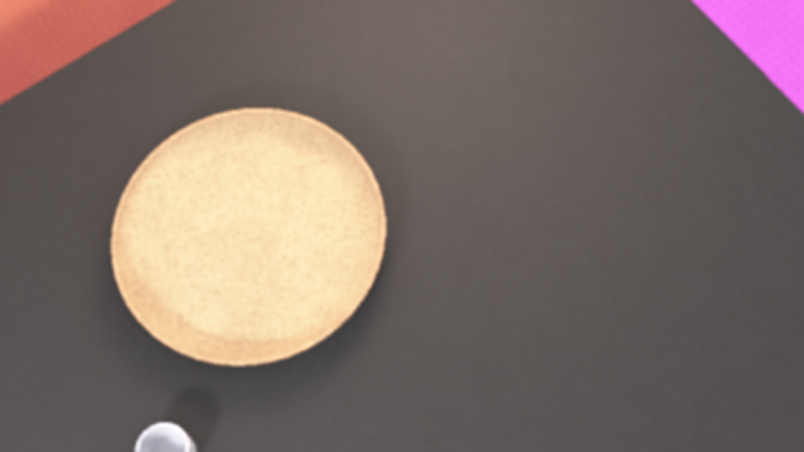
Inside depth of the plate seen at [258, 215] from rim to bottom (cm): 2
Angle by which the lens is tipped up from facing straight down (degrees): 21
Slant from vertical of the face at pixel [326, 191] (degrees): 90
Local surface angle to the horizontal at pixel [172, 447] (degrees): 0
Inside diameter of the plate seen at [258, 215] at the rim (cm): 24
